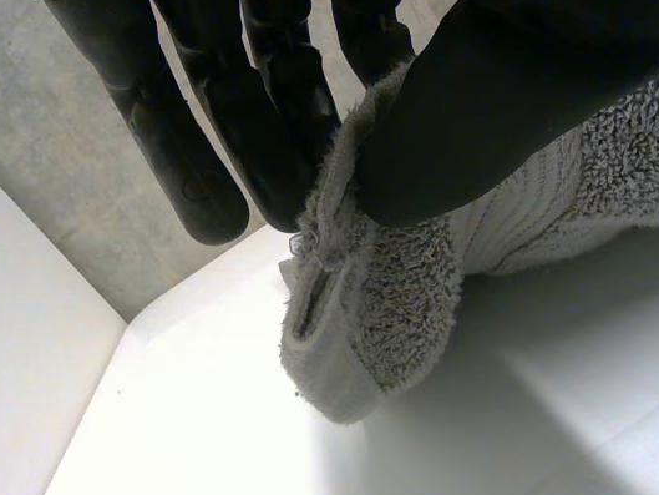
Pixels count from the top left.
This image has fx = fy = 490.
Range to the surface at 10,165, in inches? 23.7
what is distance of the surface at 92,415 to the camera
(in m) 0.463
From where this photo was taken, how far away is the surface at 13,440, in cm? 39.4
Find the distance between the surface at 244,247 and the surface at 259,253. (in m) 0.057
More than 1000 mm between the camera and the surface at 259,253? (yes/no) no
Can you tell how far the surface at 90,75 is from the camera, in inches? 23.1
